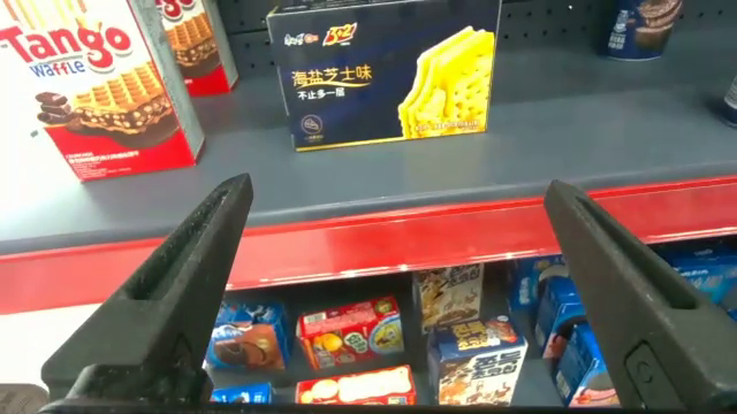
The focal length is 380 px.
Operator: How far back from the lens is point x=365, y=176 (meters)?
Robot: 0.279
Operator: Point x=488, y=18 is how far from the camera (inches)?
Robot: 10.4
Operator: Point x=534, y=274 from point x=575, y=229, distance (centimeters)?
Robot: 50.9
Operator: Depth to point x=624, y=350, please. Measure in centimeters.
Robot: 8.5
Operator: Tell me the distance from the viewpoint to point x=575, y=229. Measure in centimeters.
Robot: 10.5
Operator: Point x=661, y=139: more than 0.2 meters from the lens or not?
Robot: yep
